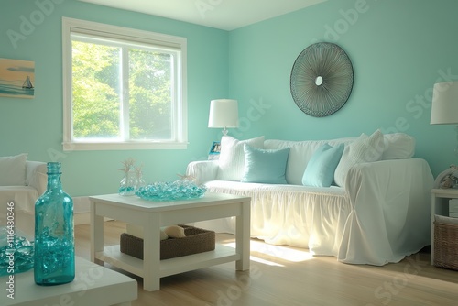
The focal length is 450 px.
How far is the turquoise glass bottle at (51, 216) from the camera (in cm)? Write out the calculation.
Edge pixels: (54, 161), (54, 284)
Actual size ≈ 24.8 cm
Apparent size = 284 − 161 = 123 px
Depth = focal length × actual size / apparent size = 450 × 24.8 / 123 = 90.7 cm
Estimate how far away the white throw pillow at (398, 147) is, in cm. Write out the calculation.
Edge pixels: (385, 146), (415, 146)
Actual size ≈ 23.5 cm
Apparent size = 415 − 385 = 30 px
Depth = focal length × actual size / apparent size = 450 × 23.5 / 30 = 352.5 cm
